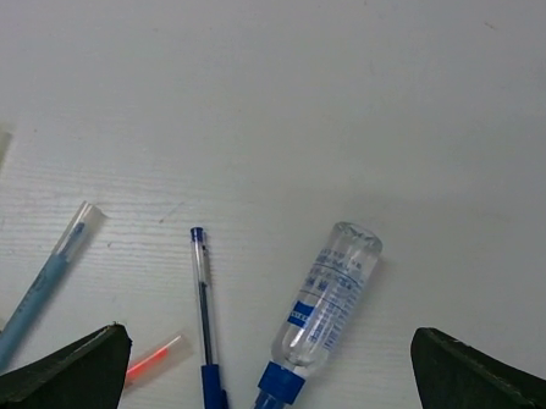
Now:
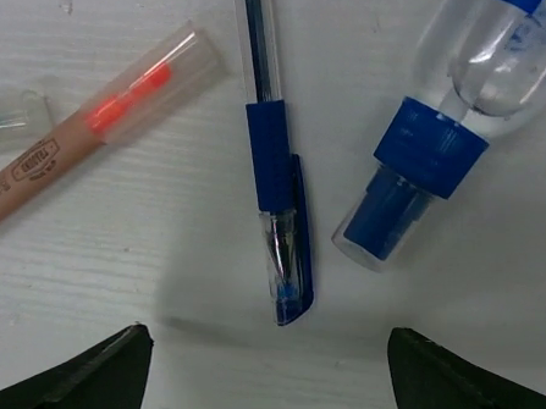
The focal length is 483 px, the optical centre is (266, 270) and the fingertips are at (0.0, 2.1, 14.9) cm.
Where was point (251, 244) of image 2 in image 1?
out of view
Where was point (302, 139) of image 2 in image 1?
[227, 382]
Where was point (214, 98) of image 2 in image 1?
[185, 363]
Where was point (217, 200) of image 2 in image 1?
out of view
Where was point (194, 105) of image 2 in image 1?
[176, 367]
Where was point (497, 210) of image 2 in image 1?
out of view
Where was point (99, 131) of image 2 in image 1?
[130, 378]
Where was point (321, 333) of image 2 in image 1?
out of view
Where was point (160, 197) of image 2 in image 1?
out of view
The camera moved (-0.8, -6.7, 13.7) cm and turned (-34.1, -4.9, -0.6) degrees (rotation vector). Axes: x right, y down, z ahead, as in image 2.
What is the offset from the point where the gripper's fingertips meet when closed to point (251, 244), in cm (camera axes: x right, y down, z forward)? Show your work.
In image 1: out of view, so can't triangulate
Depth ~ 14.5 cm
Right of the camera = (x - centre x) * depth / focal length = (251 - 266) * 14.5 / 483 = -0.5 cm
Down from the camera = (y - centre y) * depth / focal length = (244 - 270) * 14.5 / 483 = -0.8 cm
Offset = (right, down, depth) - fingertips = (-0.5, -0.8, 14.5) - (0.0, 2.1, 14.9) = (-0.5, -2.9, -0.4) cm
Is that point where the fingertips would close? no
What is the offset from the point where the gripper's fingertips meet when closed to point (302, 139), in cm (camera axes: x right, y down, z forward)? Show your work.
In image 1: (227, 382)
Lens distortion: small
Without the rotation = (227, 382) rotated by (34.1, 4.9, 0.6) degrees = (269, 84)
Parallax in y = 84 - 139 = -55 px
Pixels from centre = 84 - 270 = -186 px
Depth = (focal length * move down - pixels from centre * move ahead) / parallax = (483 * (-6.7) - (-186) * 13.7) / (-55) = (-3236.1 - (-2548.2)) / (-55) = -687.9 / (-55) = 12.5 cm
Right of the camera = (x - centre x) * depth / focal length = (302 - 266) * 12.5 / 483 = 0.9 cm
Down from the camera = (y - centre y) * depth / focal length = (139 - 270) * 12.5 / 483 = -3.4 cm
Offset = (right, down, depth) - fingertips = (0.9, -3.4, 12.5) - (0.0, 2.1, 14.9) = (0.9, -5.5, -2.4) cm
Is that point where the fingertips would close? no
